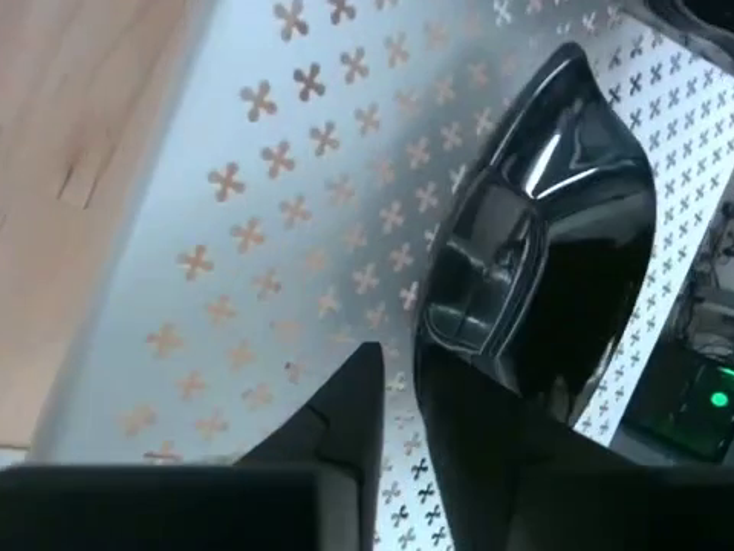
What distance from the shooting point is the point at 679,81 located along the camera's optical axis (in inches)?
6.79

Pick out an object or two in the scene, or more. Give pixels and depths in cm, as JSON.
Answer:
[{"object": "glossy black plate", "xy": [548, 244], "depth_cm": 12.8}]

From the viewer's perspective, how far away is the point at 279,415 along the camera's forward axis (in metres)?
0.114

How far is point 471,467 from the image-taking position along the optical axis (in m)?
0.074

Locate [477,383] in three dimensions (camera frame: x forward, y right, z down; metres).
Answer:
(0.084, 0.019, 0.018)

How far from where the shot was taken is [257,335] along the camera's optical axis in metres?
0.105

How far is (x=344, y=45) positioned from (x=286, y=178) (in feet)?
0.094

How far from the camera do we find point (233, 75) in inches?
3.43

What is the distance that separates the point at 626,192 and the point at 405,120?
0.067 m

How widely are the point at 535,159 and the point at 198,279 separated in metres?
0.083

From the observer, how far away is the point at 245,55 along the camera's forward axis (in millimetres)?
87

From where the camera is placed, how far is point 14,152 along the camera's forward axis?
181 mm

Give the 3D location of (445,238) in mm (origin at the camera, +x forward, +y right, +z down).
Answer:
(119, 19, -9)

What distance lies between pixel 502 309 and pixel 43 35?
0.187 m

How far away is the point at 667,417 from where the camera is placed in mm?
2410

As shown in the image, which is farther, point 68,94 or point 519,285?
point 68,94

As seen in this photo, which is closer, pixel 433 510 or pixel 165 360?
pixel 165 360

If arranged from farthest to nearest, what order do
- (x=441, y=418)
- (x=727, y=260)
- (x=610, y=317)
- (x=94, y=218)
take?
(x=727, y=260)
(x=94, y=218)
(x=610, y=317)
(x=441, y=418)
